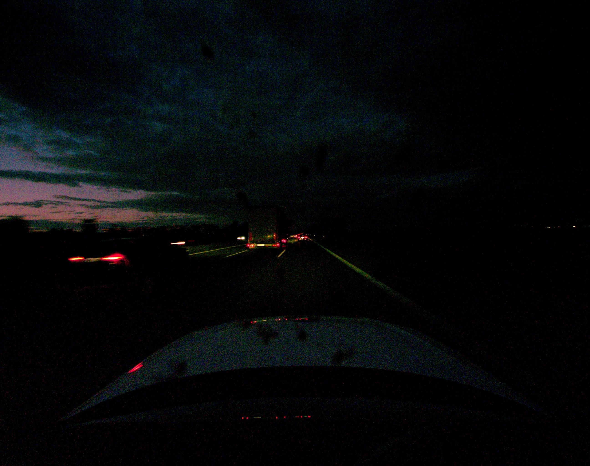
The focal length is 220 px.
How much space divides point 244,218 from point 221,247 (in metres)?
9.69

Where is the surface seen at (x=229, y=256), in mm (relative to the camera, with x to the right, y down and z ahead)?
(-4902, 1709, 15622)

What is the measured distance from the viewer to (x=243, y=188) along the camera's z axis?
679 inches

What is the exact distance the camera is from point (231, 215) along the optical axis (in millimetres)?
17468

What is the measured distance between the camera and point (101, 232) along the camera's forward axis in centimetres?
3767

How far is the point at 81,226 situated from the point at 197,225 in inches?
1541

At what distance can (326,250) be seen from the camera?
63.6ft

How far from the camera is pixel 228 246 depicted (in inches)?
1097

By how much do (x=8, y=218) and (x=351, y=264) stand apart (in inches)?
1568

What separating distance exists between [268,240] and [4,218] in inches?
1290

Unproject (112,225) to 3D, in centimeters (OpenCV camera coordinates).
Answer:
(-3394, -111, 4005)

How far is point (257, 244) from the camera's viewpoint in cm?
1773

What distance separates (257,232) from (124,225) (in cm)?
3922

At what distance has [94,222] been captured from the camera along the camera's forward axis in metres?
32.0

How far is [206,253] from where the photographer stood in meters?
17.9

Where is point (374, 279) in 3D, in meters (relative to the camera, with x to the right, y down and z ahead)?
(2.41, 1.52, 7.04)

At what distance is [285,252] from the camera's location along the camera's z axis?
18087 mm
